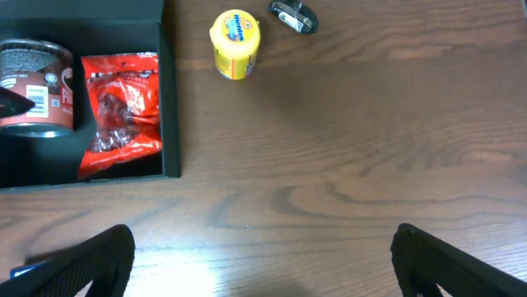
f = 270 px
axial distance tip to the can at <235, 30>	259 mm
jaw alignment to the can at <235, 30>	31 mm to the left, 66 mm up
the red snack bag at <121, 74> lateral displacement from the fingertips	177 mm to the left
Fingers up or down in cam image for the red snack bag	Up
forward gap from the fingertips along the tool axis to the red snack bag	267 mm
